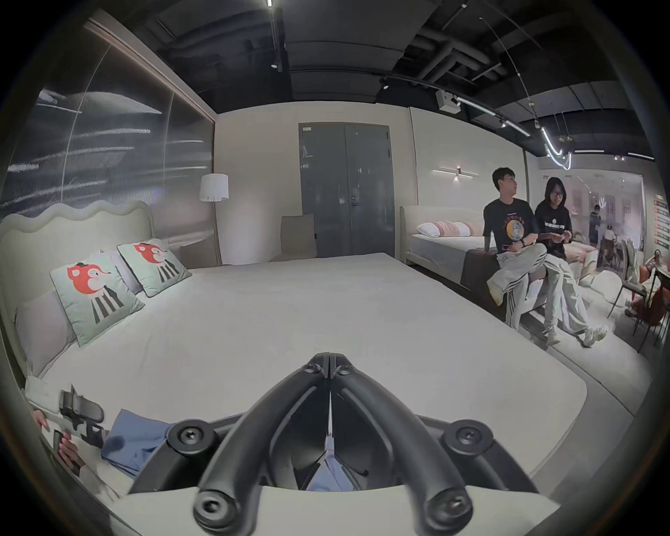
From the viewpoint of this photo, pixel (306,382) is 7.9 centimetres away.
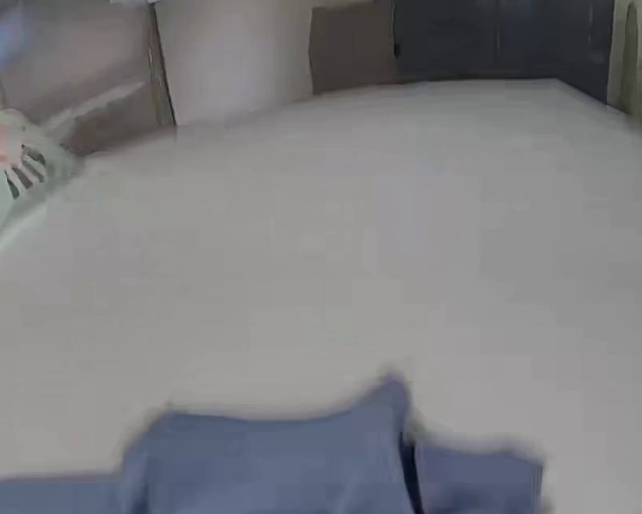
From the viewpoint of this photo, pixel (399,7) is 255.1 centimetres away.
